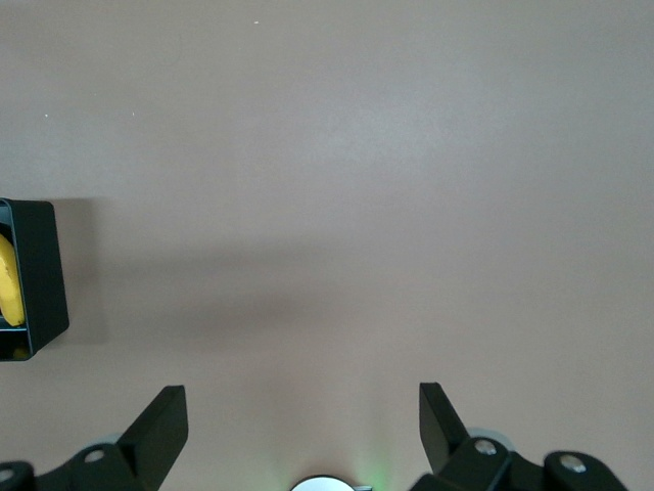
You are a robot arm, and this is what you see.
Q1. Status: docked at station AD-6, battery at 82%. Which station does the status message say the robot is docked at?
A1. AD-6

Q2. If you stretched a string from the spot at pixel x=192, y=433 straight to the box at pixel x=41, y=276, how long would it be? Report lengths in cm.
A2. They're about 36.7 cm apart.

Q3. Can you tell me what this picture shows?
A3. Two black gripper fingers reach in from the bottom over a plain greyish surface, with a dark open box holding something yellow, apparently a banana, at the left edge and a white rounded object partly visible at the bottom.

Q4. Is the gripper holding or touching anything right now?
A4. No, it looks empty.

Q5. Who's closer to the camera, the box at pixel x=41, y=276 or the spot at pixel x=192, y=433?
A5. the box at pixel x=41, y=276

